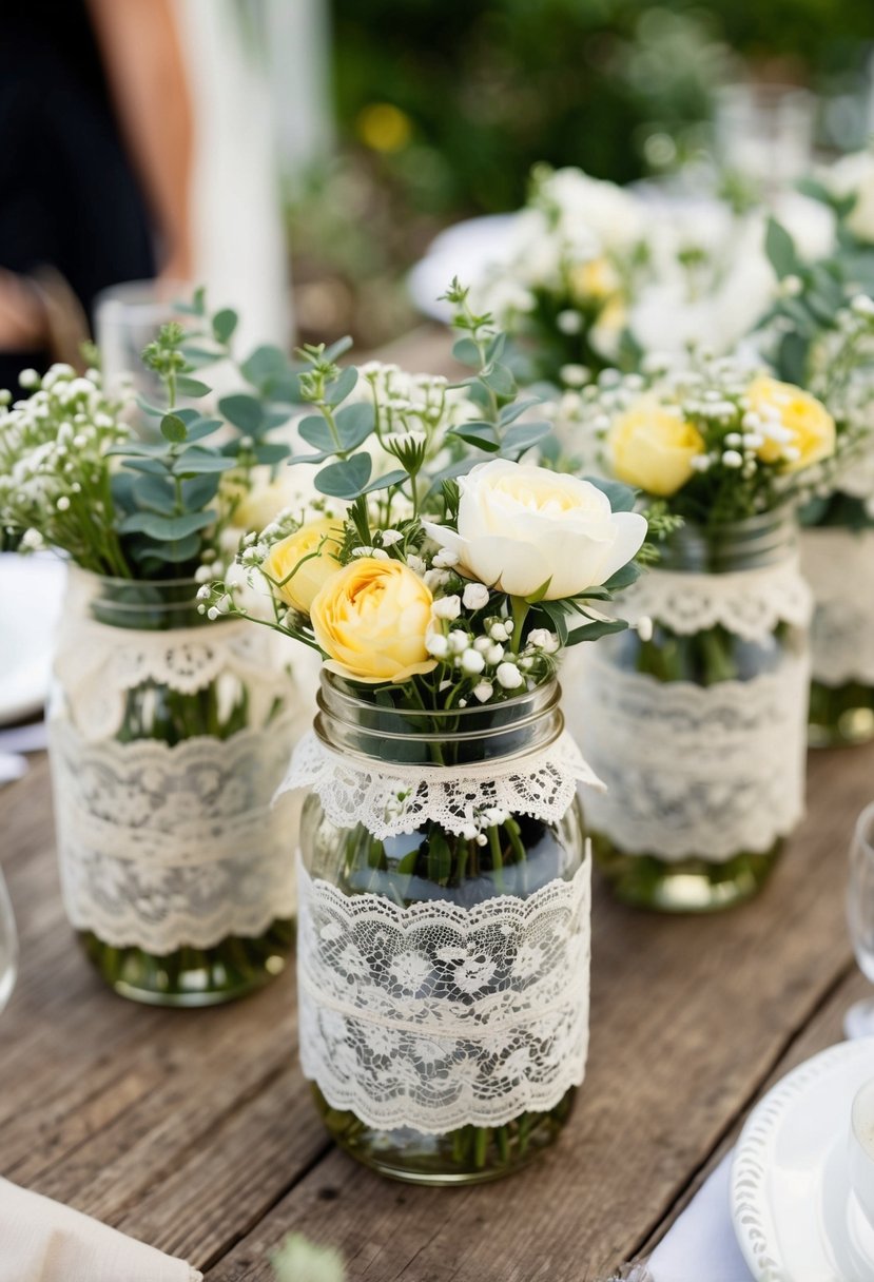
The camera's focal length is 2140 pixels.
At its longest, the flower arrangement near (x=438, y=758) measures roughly thirty-one centimetres.
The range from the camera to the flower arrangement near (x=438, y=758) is seventy-two centimetres.
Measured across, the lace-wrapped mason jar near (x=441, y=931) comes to ten centimetres.
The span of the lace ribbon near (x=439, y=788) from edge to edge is two centimetres.
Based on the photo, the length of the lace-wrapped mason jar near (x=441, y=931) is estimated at sixteen centimetres.
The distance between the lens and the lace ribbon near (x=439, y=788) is seventy-two centimetres.
